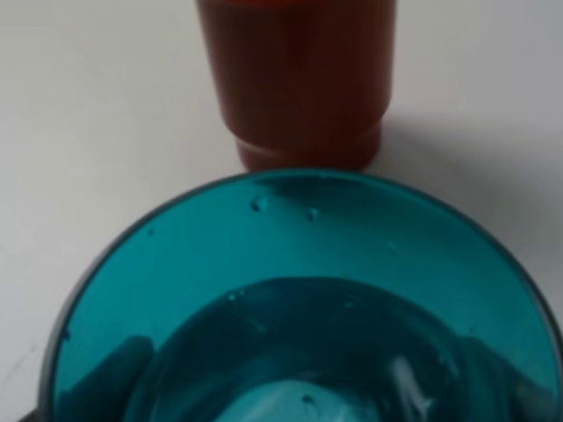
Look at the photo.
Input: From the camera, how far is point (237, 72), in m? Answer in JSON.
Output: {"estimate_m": 0.200}
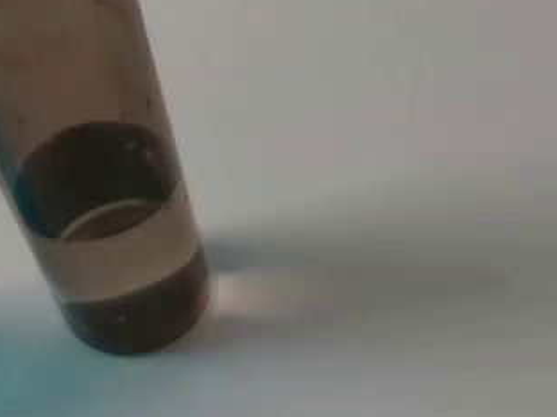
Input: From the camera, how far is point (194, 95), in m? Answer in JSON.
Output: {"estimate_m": 0.539}
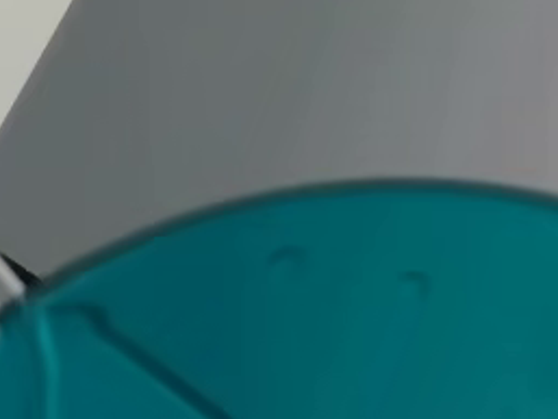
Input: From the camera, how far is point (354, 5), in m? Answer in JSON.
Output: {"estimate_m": 0.406}
